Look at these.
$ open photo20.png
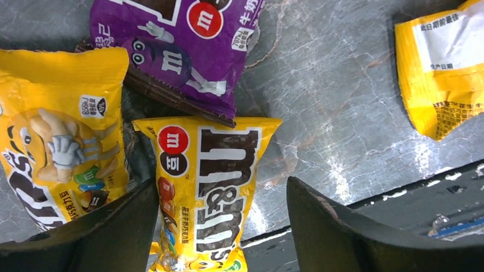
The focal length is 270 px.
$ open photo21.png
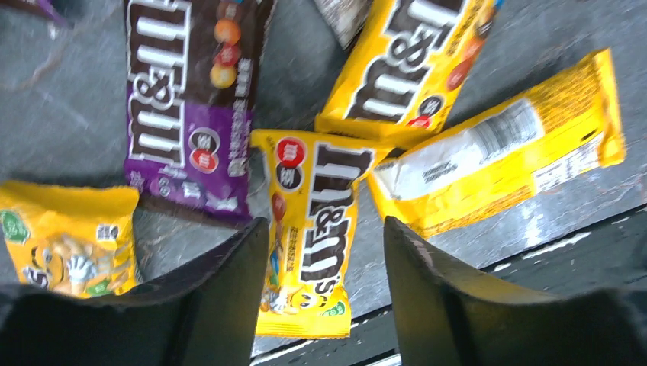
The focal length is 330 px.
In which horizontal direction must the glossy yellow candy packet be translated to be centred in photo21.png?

Left

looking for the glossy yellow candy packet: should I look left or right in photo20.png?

Right

